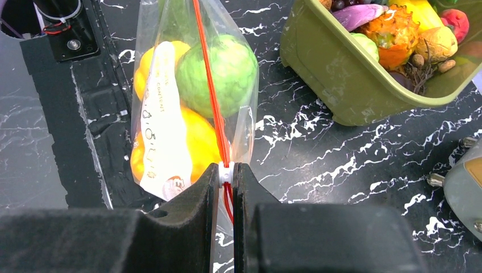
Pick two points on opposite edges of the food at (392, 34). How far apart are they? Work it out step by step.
Real size ~ 8.5 cm
Edges: (380, 16), (408, 58)
Apparent size = sqrt((408 - 380)**2 + (58 - 16)**2) = 50 px
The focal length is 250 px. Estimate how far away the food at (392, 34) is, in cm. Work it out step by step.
Depth = focal length * real size / apparent size = 250 * 8.5 / 50 = 42.5 cm
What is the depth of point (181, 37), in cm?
20.2
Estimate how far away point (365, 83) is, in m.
0.334
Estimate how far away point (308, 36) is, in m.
0.361
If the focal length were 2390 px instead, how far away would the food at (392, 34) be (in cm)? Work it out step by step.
Depth = focal length * real size / apparent size = 2390 * 8.5 / 50 = 406.3 cm
